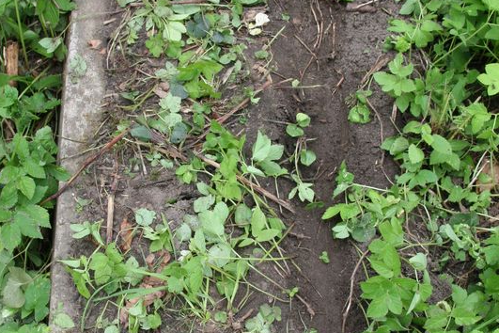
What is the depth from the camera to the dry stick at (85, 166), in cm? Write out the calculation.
Edge pixels: (45, 203), (125, 129)
True size across the line of sight ≈ 41.8 cm
Size in the image = sqrt((125 - 45)^2 + (203 - 129)^2) = 109 px
Focal length ≈ 650 px
Depth = focal length * true size / size in the image = 650 * 41.8 / 109 = 249.3 cm
